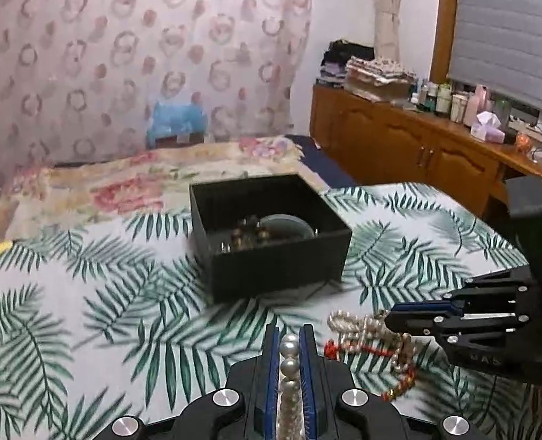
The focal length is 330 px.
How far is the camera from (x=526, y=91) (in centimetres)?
120.7

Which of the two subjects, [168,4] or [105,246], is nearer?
[105,246]

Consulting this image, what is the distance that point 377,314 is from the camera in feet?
0.882

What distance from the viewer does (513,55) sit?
1214 mm

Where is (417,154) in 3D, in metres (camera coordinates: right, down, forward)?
(0.718, -0.338, 1.483)

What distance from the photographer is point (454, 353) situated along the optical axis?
0.166 meters

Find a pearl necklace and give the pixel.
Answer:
[288, 385]

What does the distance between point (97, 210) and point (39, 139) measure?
123.2 centimetres

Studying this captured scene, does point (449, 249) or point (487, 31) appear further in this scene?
point (487, 31)

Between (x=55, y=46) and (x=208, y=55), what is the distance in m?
0.996

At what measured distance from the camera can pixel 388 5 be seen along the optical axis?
1.740 meters

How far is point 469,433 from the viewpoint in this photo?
5.3 cm

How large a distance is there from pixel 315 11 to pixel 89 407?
96.07 inches

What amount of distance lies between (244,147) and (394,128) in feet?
2.607

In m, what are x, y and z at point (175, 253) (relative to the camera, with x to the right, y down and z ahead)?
(-0.101, 0.033, 0.333)

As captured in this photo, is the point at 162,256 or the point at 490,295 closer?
the point at 490,295

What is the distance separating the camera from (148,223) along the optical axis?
1.233 feet

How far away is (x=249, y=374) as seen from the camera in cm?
8.9
